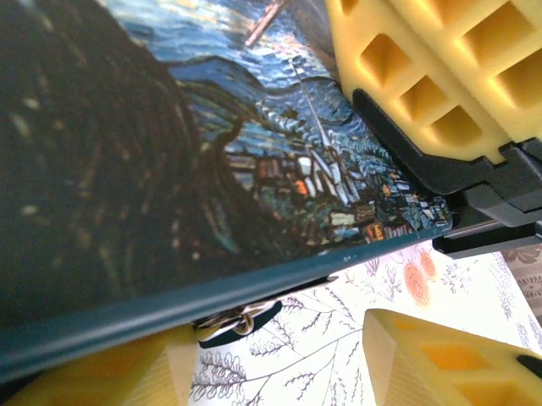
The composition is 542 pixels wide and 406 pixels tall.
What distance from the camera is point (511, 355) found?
0.064 m

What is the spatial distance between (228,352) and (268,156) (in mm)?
88

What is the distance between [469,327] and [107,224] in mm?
336

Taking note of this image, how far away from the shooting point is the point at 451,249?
0.388ft

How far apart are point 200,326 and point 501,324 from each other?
396mm

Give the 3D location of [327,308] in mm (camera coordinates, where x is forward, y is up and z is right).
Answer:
(166, -53, 27)

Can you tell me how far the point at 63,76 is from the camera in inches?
1.54

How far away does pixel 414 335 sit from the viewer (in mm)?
73

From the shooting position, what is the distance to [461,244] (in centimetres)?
11.5

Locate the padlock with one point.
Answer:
[235, 323]

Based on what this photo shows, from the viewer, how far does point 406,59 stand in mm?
74

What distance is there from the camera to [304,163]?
0.207ft

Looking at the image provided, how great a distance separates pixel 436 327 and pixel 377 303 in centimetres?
13.1

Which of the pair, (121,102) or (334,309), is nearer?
(121,102)

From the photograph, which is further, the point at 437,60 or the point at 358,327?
the point at 358,327

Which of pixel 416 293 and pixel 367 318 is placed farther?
pixel 416 293

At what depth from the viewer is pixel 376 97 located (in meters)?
0.083

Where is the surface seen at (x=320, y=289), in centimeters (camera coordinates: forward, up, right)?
(16.8, -4.4, 2.4)
